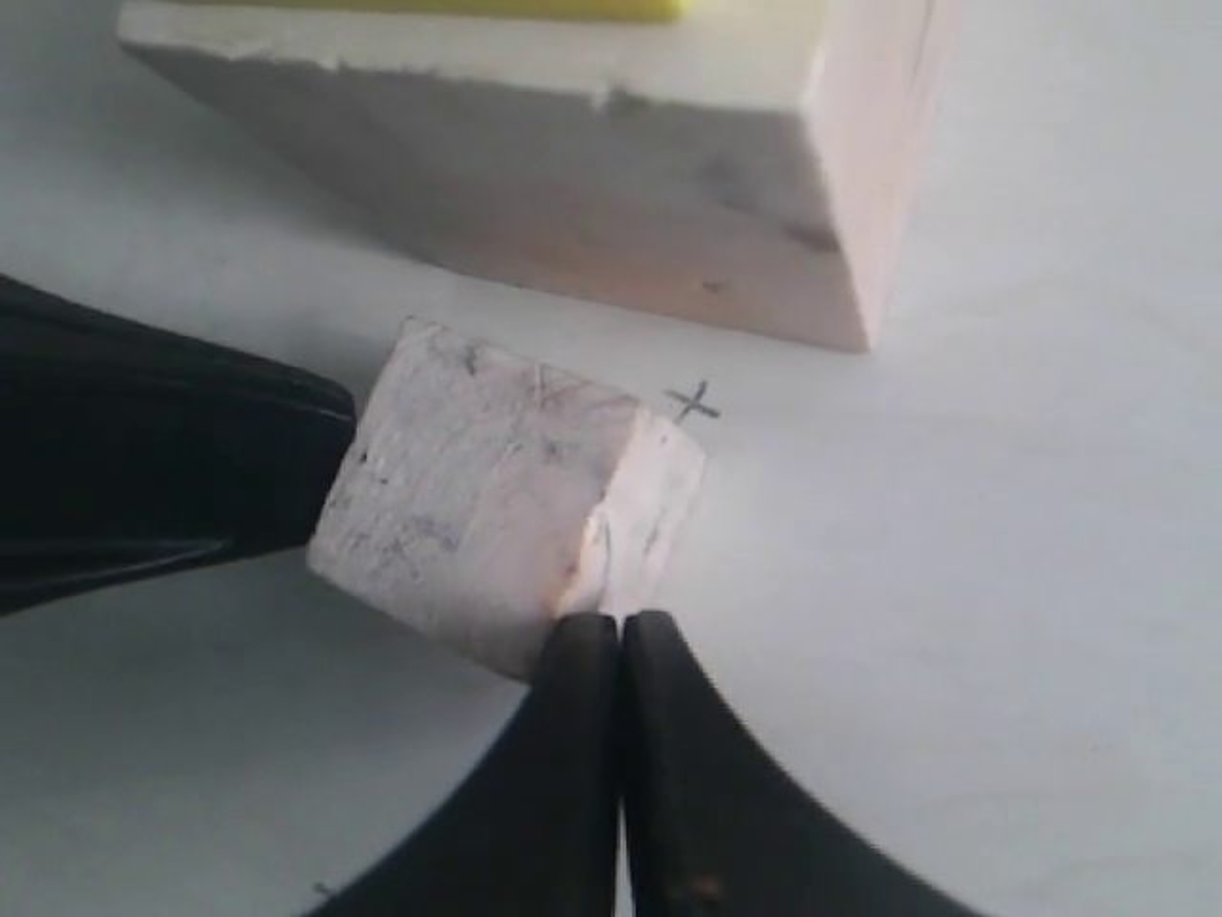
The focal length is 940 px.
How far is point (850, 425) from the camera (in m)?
0.149
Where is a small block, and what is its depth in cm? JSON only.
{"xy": [510, 495], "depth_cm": 12.3}
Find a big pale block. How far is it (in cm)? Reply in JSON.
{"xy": [711, 167], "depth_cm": 9.0}
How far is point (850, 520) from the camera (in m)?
0.147
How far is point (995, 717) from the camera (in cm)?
13.6
